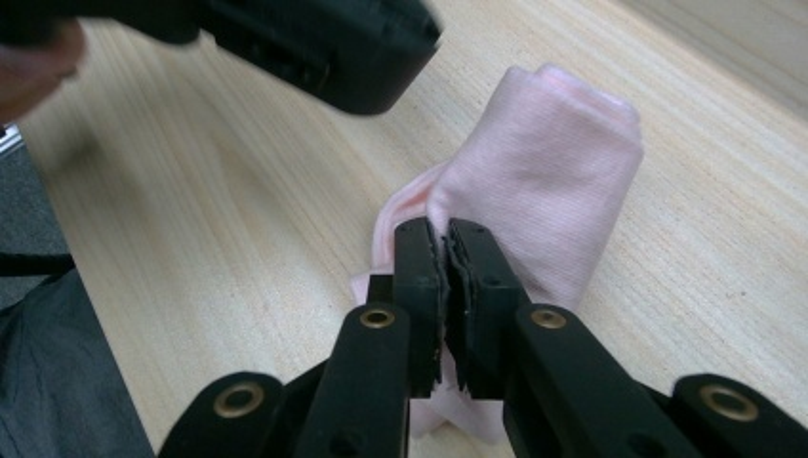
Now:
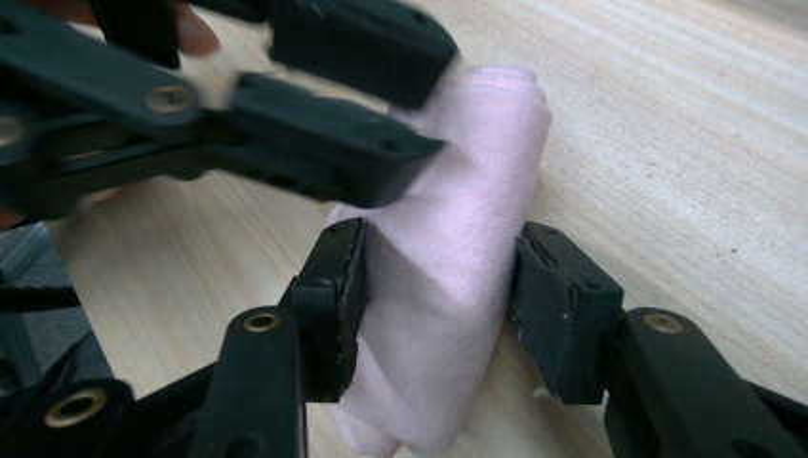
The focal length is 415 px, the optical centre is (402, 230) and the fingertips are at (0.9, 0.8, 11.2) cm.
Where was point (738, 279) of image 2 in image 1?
[745, 318]
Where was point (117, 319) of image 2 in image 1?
[115, 276]
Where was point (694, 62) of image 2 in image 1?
[722, 129]
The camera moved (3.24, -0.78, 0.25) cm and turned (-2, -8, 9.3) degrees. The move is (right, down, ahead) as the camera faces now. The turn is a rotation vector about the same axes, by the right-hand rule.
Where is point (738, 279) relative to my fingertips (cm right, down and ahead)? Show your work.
In image 1: (745, 318)
Lens distortion: small
With the camera's turn undone = (745, 318) rotated by (2, 8, -9.3) degrees = (864, 245)
Shift in x = 864 - 738 = 126 px
Pixels from centre = 864 - 402 = 462 px
Depth = (focal length * move right - pixels from centre * move ahead) / shift = (415 * 3.24 - 462 * 0.25) / 126 = (1344.6 - 115.5) / 126 = 1229.1 / 126 = 9.8 cm
Right of the camera = (x - centre x) * depth / focal length = (738 - 402) * 9.8 / 415 = 7.9 cm
Down from the camera = (y - centre y) * depth / focal length = (279 - 230) * 9.8 / 415 = 1.2 cm
From the fingertips = (right, down, depth) - fingertips = (7.9, 1.2, 9.8) - (0.9, 0.8, 11.2) = (7.0, 0.4, -1.4) cm
Between the fingers? no
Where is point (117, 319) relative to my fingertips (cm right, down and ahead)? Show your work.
In image 1: (115, 276)
Lens distortion: small
With the camera's turn undone = (115, 276) rotated by (2, 8, -9.3) degrees = (203, 296)
Shift in x = 203 - 117 = 86 px
Pixels from centre = 203 - 402 = -199 px
Depth = (focal length * move right - pixels from centre * move ahead) / shift = (415 * 3.24 - (-199) * 0.25) / 86 = (1344.6 - (-49.75)) / 86 = 1394.35 / 86 = 16.2 cm
Right of the camera: about -11.3 cm
Down from the camera: about 3.5 cm
From the fingertips = (right, down, depth) - fingertips = (-11.3, 3.5, 16.2) - (0.9, 0.8, 11.2) = (-12.2, 2.7, 5.0) cm
Between the fingers? no
